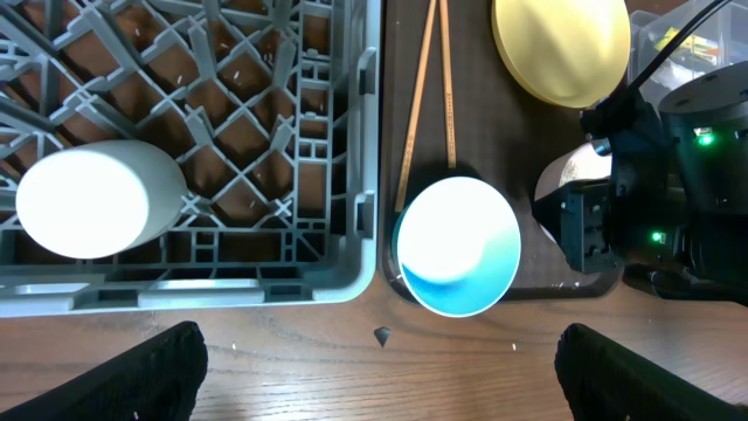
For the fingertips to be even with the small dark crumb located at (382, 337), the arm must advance 7.6 inches.
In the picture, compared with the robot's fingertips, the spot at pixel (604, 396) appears lower.
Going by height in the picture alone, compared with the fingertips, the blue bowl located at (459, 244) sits higher.
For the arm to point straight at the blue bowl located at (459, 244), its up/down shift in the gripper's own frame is 4.7 inches down.
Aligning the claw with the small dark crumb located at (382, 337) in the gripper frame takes 0.2 inches to the right and 7.4 inches down.
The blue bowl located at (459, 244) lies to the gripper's right.
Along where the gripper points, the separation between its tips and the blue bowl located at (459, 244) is 9.6 inches.
